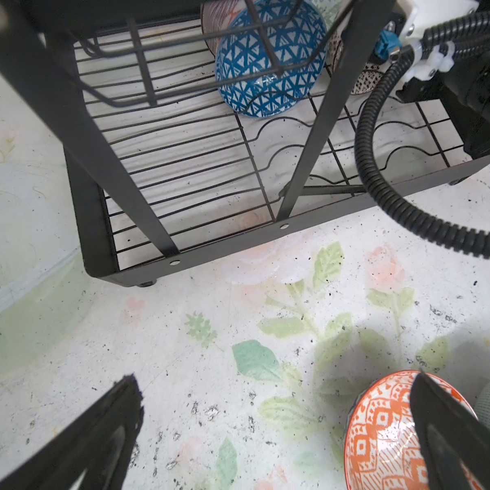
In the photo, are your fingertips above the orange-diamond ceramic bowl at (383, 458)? yes
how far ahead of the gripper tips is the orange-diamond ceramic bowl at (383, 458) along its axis 7.4 centimetres
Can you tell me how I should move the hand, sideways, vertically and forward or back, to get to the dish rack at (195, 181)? 8.6 centimetres left, 0.3 centimetres up, 23.4 centimetres forward
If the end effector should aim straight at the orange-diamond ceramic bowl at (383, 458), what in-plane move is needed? 9.6 centimetres right, 18.8 centimetres down
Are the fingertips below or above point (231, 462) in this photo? above
